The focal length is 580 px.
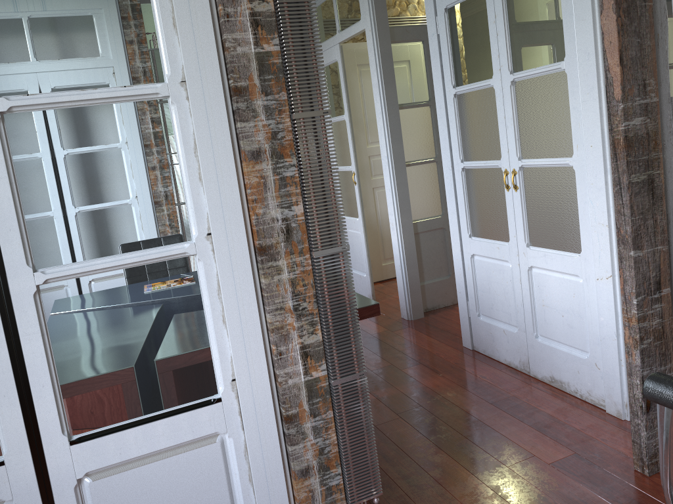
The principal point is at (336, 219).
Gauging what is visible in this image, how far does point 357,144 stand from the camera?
5.48m

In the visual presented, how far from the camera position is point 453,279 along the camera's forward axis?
15.1 ft

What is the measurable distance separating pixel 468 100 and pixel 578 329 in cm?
136

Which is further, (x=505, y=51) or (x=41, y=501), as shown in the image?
(x=505, y=51)

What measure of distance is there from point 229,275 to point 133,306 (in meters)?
0.26

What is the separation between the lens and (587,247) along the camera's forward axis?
8.64ft

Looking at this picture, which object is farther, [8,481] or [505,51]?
[505,51]

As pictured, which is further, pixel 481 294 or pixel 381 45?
pixel 381 45

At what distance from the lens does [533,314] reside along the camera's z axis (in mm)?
3067

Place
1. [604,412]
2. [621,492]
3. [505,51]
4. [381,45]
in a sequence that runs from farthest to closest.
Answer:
[381,45] → [505,51] → [604,412] → [621,492]

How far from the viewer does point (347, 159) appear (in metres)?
4.98

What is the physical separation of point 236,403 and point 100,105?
90 centimetres

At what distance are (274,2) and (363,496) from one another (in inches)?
58.9

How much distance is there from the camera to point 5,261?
4.67 ft

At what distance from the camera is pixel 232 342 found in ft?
5.39

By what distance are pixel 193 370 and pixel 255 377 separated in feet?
0.58

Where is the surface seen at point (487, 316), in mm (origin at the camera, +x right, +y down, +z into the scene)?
(903, 579, 3467)

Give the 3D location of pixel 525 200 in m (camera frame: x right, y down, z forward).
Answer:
(0.97, -0.10, 2.98)

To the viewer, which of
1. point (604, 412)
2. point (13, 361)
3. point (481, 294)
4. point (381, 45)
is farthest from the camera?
point (381, 45)

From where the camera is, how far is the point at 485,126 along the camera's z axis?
10.4 feet

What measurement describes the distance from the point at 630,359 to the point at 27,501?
2011 mm

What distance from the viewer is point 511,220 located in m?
3.09

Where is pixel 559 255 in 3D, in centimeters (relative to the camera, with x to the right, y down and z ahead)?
(107, 17, 280)
